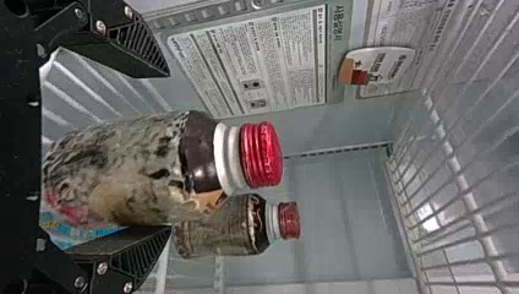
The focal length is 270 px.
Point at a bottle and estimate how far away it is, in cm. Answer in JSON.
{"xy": [148, 169], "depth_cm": 13.1}
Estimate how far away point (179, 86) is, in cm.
28.5
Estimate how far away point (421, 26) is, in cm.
23.2
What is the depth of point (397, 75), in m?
0.280
